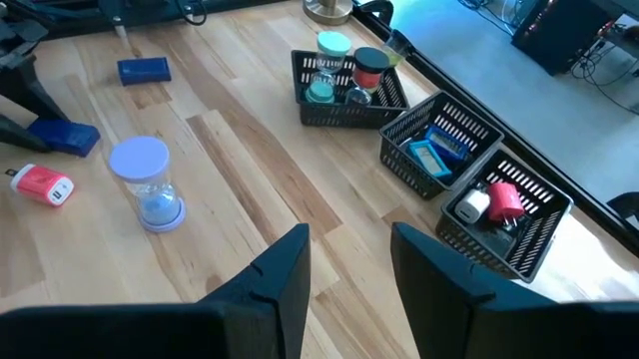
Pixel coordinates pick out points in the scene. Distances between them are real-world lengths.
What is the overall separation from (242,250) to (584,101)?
112.25 inches

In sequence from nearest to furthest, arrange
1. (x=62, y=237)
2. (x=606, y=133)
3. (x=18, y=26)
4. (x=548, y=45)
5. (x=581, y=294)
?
(x=62, y=237) → (x=18, y=26) → (x=581, y=294) → (x=606, y=133) → (x=548, y=45)

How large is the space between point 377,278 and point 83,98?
1.403 feet

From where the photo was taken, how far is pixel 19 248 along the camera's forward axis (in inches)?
11.63

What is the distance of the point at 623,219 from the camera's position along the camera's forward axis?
0.452 metres

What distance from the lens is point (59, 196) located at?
0.319m

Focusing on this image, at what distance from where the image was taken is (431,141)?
466mm

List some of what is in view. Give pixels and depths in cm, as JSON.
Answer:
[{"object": "lavender cap", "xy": [140, 158], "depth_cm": 26.3}]

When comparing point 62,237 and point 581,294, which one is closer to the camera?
point 62,237

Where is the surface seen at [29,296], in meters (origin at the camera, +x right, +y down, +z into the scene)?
(-0.257, 0.103, 0.276)

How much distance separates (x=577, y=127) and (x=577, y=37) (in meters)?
0.695

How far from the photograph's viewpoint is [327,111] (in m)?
0.435

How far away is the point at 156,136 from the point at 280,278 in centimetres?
39.3

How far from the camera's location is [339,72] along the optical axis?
495 mm

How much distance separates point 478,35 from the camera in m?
2.563

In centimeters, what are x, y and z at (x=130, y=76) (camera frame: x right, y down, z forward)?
(-26.3, -13.7, 42.9)

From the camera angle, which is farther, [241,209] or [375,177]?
[375,177]

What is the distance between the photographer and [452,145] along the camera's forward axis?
46.7 centimetres
